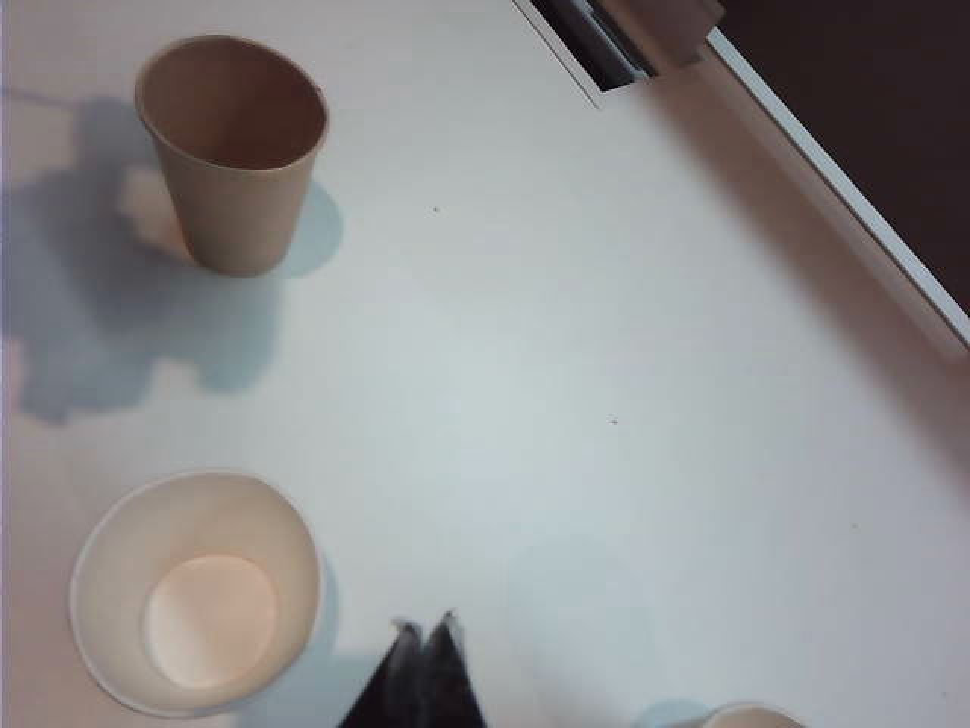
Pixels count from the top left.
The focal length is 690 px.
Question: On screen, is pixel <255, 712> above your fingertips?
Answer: no

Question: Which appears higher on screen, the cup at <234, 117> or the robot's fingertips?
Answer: the cup at <234, 117>

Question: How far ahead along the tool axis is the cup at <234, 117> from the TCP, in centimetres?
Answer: 27.4 centimetres

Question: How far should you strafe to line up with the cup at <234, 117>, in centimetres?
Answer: left 11.9 centimetres

